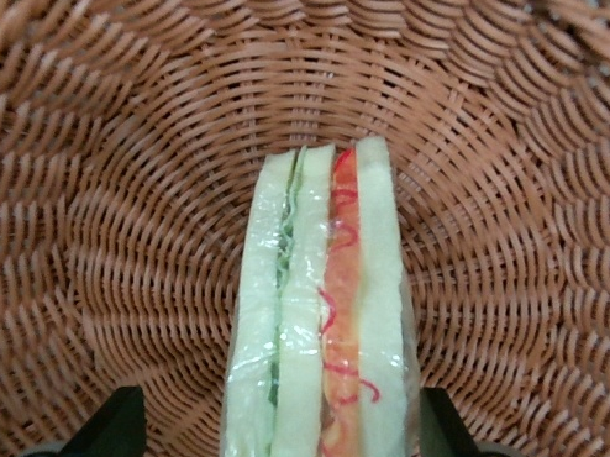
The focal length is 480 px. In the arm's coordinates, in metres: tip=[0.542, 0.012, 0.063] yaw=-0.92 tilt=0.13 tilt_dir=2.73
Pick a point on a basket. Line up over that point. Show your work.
Basket: at (84, 185)
Where the gripper would land: (286, 395)
Offset right in the image: about -0.098 m
Offset up in the image: about 0.065 m
Image right, in the arm's axes = (cos(yaw), sin(yaw)) = (cos(-0.92), sin(-0.92)) = (0.606, -0.796)
Image up, in the arm's axes = (-sin(yaw), cos(yaw)) = (0.796, 0.606)
Move = offset right * image right + offset up * image up = -0.098 * (0.606, -0.796) + 0.065 * (0.796, 0.606) = (-0.008, 0.117) m
Goal = tip + move = (0.542, 0.012) + (-0.008, 0.117) = (0.534, 0.129) m
Length of the move = sqrt((-0.008)^2 + 0.117^2) = 0.117 m
Lined up to begin with (within 0.02 m)? 0.117 >= 0.02, so no
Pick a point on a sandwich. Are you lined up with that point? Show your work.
Sandwich: at (320, 348)
Where the gripper would land: (286, 395)
Offset right in the image: about 0.015 m
Offset up in the image: about 0.028 m
Image right, in the arm's axes = (cos(yaw), sin(yaw)) = (cos(-0.92), sin(-0.92)) = (0.606, -0.796)
Image up, in the arm's axes = (-sin(yaw), cos(yaw)) = (0.796, 0.606)
Move = offset right * image right + offset up * image up = 0.015 * (0.606, -0.796) + 0.028 * (0.796, 0.606) = (0.031, 0.005) m
Goal = tip + move = (0.542, 0.012) + (0.031, 0.005) = (0.573, 0.017) m
Length of the move = sqrt(0.031^2 + 0.005^2) = 0.031 m
Lined up (within 0.02 m)? 0.031 >= 0.02, so no
